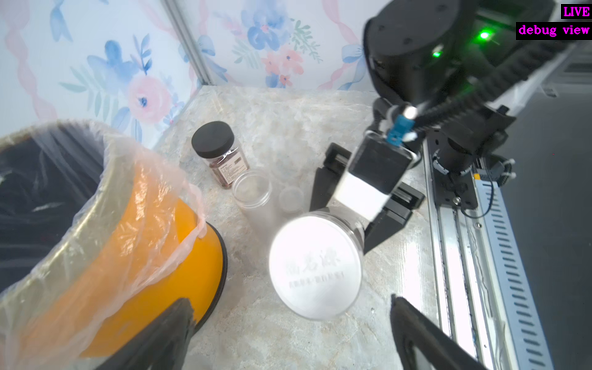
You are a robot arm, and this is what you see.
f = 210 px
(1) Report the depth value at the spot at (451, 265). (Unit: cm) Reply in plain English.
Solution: It's 35.3 centimeters away.
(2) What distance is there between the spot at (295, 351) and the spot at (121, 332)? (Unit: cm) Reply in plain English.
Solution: Just about 23.1 centimeters.
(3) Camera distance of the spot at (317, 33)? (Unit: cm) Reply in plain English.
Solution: Roughly 58.4 centimeters from the viewpoint.
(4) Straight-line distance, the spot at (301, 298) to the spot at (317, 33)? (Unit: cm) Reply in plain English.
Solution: That's roughly 66.0 centimeters.
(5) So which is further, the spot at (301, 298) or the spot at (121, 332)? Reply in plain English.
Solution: I'd go with the spot at (121, 332).
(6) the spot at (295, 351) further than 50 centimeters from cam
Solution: No.
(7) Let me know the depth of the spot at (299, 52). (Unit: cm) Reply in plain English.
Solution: Roughly 63.7 centimeters from the viewpoint.
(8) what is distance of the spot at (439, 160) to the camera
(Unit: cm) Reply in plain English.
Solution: About 43.5 centimeters from the camera.
